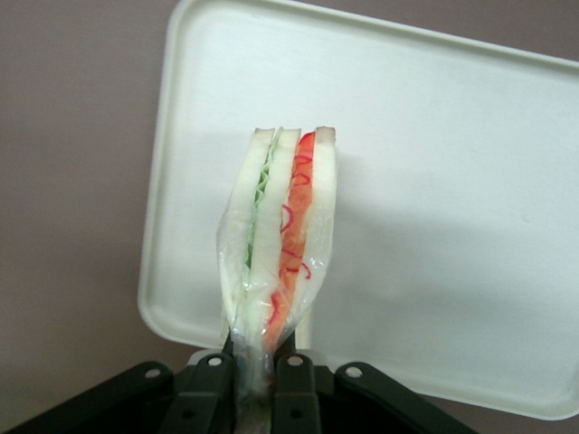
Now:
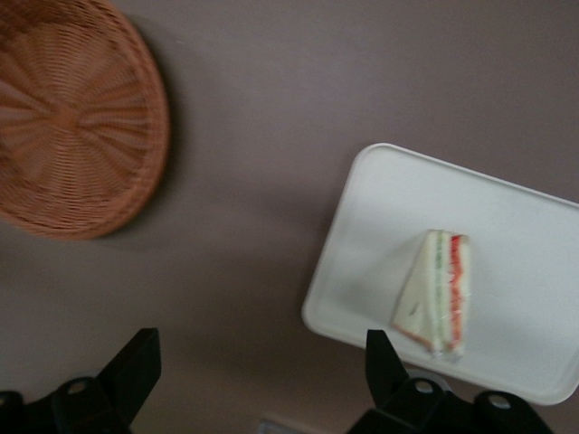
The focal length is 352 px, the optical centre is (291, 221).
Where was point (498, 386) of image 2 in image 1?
[475, 398]
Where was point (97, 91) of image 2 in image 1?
out of view
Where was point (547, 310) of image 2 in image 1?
[539, 264]
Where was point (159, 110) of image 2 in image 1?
out of view
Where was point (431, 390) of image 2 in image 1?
on the gripper
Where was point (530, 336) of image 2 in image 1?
[516, 312]
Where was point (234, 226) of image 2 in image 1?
[7, 173]
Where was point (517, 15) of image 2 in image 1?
out of view
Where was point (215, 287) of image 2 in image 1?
[2, 281]
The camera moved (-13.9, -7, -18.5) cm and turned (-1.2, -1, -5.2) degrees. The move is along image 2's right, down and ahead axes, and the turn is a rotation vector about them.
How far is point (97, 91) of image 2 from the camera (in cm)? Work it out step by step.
Match in image 1: out of view, so can't triangulate
Depth by eye: about 42.1 cm
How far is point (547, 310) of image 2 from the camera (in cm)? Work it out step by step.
Match in image 1: (539, 264)
Lens distortion: small
With the camera's turn undone = (539, 264) rotated by (1.2, 1, 5.2) degrees = (543, 280)
Parallax in y = 280 - 310 = -30 px
Pixels from centre = 280 - 221 = 59 px
Depth = (focal length * move down - pixels from centre * move ahead) / parallax = (352 * (-7) - 59 * (-18.5)) / (-30) = (-2464 - (-1091.5)) / (-30) = -1372.5 / (-30) = 45.8 cm
